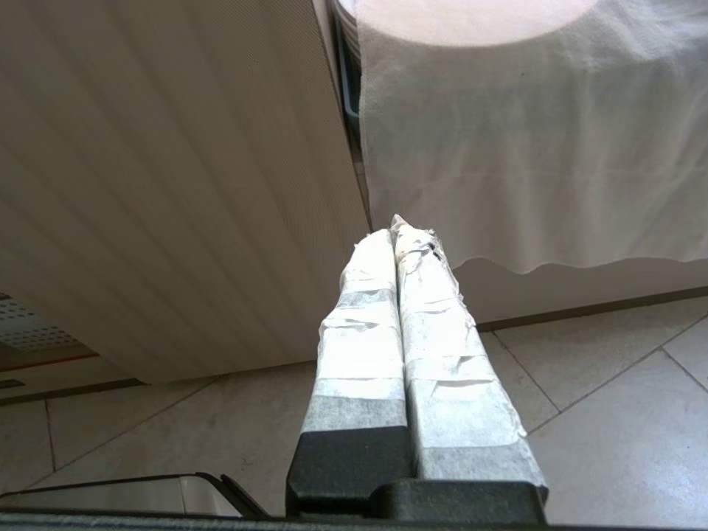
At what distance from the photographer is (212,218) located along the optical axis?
43.7 cm

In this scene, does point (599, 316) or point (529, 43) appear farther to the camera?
point (599, 316)

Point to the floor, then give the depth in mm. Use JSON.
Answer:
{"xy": [656, 413], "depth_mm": 618}

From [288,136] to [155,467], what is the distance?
59.2cm

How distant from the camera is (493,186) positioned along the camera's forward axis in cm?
44.2

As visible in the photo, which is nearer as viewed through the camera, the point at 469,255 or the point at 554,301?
the point at 469,255

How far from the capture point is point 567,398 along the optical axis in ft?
2.129

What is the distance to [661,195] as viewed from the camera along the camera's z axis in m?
0.468

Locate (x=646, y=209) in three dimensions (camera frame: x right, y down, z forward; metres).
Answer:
(0.302, -0.058, 0.482)

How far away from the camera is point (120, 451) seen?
738mm

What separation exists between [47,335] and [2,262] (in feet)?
1.028

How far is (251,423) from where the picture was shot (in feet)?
2.371

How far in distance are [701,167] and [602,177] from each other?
9.6 centimetres

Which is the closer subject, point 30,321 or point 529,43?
point 529,43

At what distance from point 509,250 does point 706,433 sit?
37.8 centimetres

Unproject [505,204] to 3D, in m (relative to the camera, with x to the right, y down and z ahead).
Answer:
(0.147, -0.059, 0.457)

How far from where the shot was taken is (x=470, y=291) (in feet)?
2.008

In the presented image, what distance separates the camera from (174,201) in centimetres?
41.5
